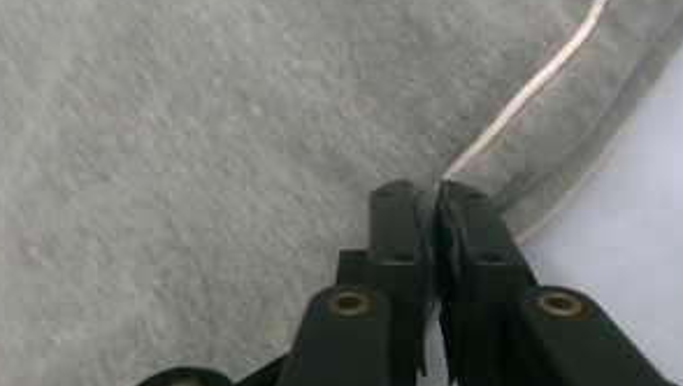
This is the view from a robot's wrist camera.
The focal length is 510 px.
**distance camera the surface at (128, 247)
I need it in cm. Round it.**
13cm

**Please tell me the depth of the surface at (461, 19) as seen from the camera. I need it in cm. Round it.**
14cm

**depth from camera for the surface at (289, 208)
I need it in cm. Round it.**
13cm

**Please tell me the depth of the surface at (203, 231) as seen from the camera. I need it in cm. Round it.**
12cm

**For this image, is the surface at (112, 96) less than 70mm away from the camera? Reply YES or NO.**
NO

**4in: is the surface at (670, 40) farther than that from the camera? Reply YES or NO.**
YES

